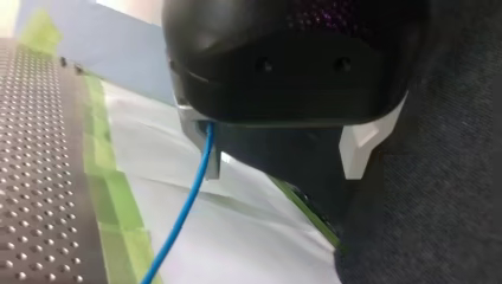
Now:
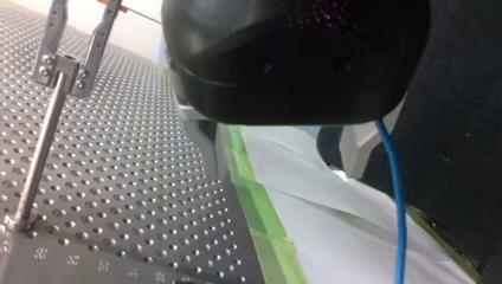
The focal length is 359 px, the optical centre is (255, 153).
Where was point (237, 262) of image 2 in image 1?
[75, 261]
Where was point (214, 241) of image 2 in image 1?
[49, 241]
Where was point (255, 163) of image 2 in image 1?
[120, 150]
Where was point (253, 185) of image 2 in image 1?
[112, 174]
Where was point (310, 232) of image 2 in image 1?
[173, 218]
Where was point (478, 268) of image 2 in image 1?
[339, 233]
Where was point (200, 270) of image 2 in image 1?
[24, 275]
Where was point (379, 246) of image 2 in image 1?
[246, 224]
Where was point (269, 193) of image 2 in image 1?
[131, 181]
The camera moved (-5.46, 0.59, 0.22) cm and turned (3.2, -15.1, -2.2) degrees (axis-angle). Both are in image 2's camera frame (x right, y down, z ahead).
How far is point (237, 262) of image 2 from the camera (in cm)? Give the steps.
Match in image 1: (75, 261)
Lens distortion: small
Corrected for the turn = (75, 261) rotated by (-3.2, 15.1, 2.2) degrees = (176, 268)
Parallax in x = 176 − 237 = -61 px
Pixels from centre = 176 − 255 = -79 px
Depth = (focal length × move right − pixels from centre × move ahead) ÷ parallax = (359 × (-5.46) − (-79) × 0.22) ÷ (-61) = (-1960.14 − (-17.38)) ÷ (-61) = -1942.76 ÷ (-61) = 31.8 cm
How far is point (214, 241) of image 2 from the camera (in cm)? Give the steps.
Match in image 1: (49, 241)
Lens distortion: small
Corrected for the turn = (49, 241) rotated by (-3.2, 15.1, 2.2) degrees = (155, 247)
Parallax in x = 155 − 214 = -59 px
Pixels from centre = 155 − 255 = -100 px
Depth = (focal length × move right − pixels from centre × move ahead) ÷ parallax = (359 × (-5.46) − (-100) × 0.22) ÷ (-59) = (-1960.14 − (-22)) ÷ (-59) = -1938.14 ÷ (-59) = 32.8 cm
